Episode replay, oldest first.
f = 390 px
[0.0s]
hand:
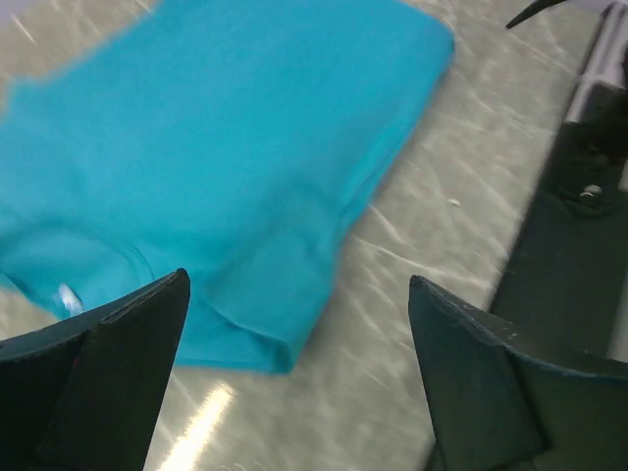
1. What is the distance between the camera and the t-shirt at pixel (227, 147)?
17.4 inches
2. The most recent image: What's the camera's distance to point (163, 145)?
17.3 inches
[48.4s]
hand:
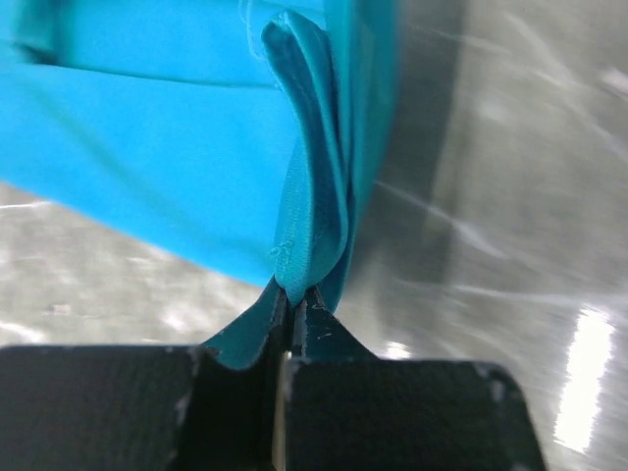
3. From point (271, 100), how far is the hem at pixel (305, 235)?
4.7 inches
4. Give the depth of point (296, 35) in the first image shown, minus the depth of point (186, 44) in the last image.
11.0 inches
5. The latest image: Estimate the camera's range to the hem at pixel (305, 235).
5.0 inches
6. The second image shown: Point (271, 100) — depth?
8.5 inches
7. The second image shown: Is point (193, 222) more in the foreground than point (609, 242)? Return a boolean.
False
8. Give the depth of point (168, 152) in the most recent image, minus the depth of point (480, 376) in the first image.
6.5 inches
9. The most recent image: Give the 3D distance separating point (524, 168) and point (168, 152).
8.2 inches
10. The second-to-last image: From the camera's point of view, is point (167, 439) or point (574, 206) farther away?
Point (574, 206)
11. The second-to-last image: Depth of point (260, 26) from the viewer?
20.9 inches
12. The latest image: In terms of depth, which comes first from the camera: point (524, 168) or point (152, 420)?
Point (152, 420)
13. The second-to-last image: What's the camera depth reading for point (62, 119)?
17.6 inches
